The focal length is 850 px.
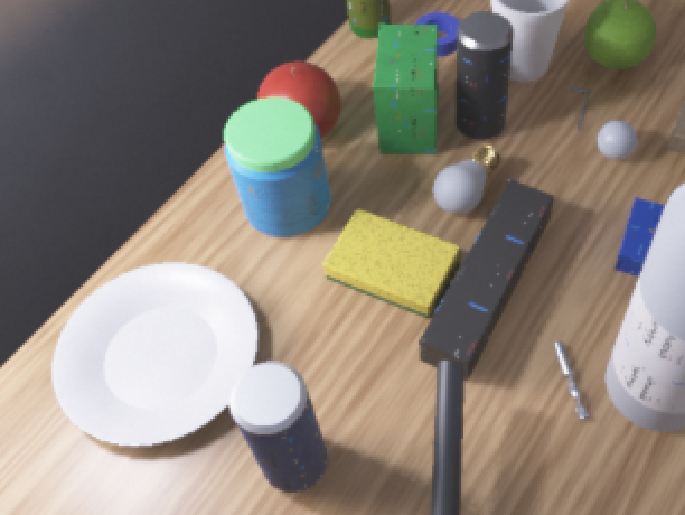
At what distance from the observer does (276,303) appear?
0.786 meters

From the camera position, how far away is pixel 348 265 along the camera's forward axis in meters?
0.772

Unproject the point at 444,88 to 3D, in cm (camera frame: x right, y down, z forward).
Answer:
(11.1, -18.5, 91.3)

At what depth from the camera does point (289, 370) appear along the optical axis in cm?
59.9

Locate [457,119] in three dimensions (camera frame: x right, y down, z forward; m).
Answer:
(0.119, -0.143, 0.863)

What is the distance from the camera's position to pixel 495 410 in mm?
707

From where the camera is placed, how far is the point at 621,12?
853mm

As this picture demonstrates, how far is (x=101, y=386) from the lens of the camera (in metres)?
0.752

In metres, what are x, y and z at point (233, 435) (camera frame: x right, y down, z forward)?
(-0.088, 0.147, 0.722)

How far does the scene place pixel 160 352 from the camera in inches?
30.18

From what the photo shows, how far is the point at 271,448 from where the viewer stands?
23.77 inches

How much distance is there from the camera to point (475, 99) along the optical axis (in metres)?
0.814
